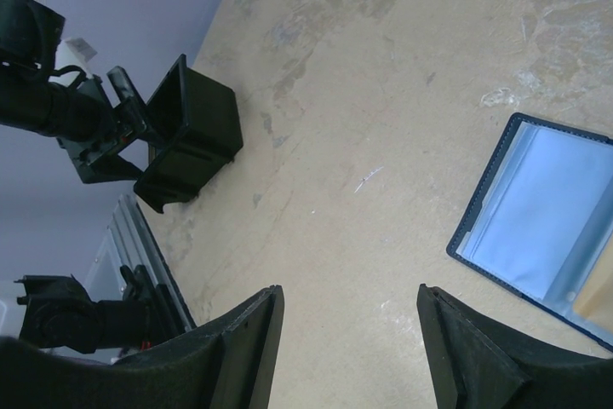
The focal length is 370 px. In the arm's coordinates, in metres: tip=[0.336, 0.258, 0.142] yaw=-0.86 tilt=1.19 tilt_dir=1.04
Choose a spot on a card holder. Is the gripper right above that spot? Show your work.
Card holder: pixel (584, 230)
Where the gripper would land: (477, 287)
Gap right in the picture ≈ 0.067 m
Gap up in the picture ≈ 0.028 m
Picture right, in the arm's axes = (cos(yaw), sin(yaw)) = (cos(-0.86), sin(-0.86)) = (0.652, -0.758)
Picture up, in the arm's axes = (-sin(yaw), cos(yaw)) = (0.758, 0.652)
Move = gap right · picture right + gap up · picture up = 0.067 · (0.652, -0.758) + 0.028 · (0.758, 0.652) = (0.065, -0.033) m
Target = tip + move = (0.336, 0.258) + (0.065, -0.033) = (0.401, 0.225) m
Distance to move = √(0.065² + (-0.033)²) = 0.073 m
Lined up (within 0.02 m)? 0.073 ≥ 0.02, so no
